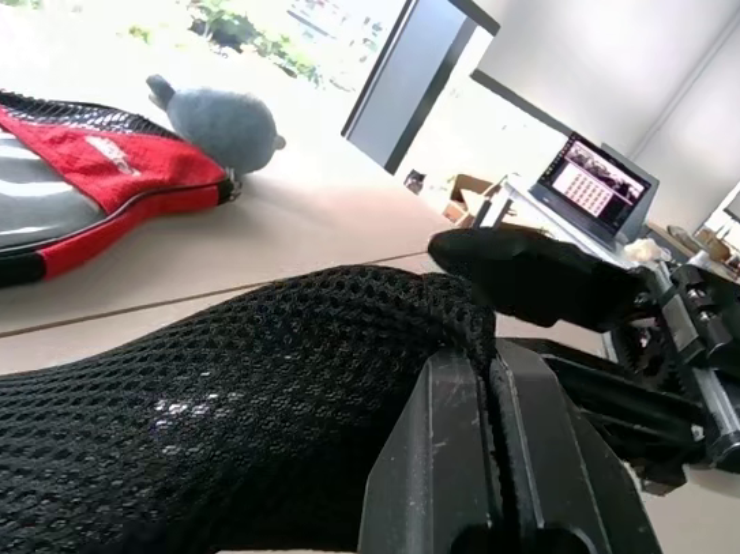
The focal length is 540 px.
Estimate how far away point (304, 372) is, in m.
0.10
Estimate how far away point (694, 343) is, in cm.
14.4
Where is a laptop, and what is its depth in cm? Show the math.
Location: (586, 184)
Opposite edges: (552, 162), (630, 215)
Span in pixels = √((630 − 552)² + (215 − 162)²) = 94 px
Actual span ≈ 19.2 cm
Depth = focal length × actual span / span in pixels = 540 × 19.2 / 94 = 110.3 cm
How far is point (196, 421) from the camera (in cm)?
9.2
